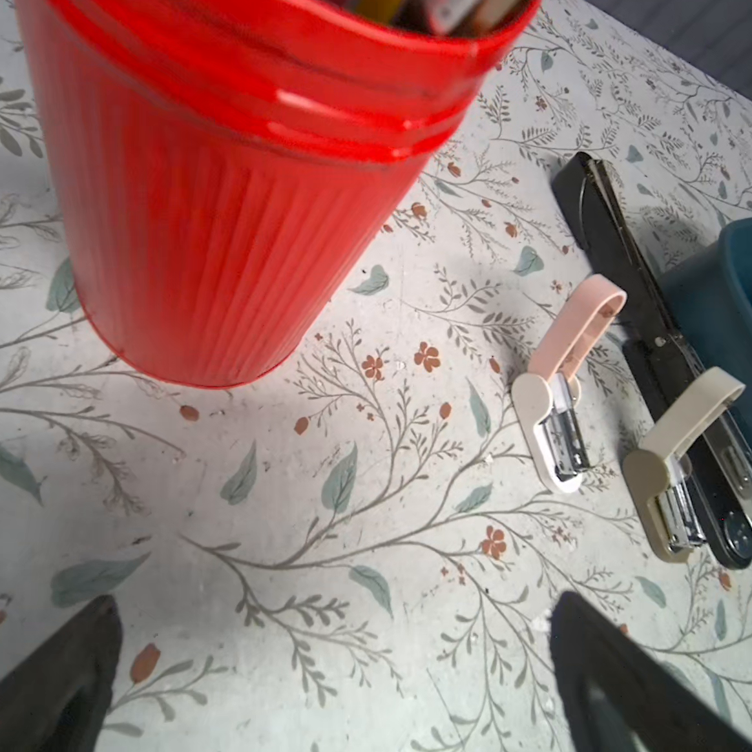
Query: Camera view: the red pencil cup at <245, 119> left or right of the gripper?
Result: left
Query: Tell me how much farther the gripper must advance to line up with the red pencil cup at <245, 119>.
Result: 1.5 cm
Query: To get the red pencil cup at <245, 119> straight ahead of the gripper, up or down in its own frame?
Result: up
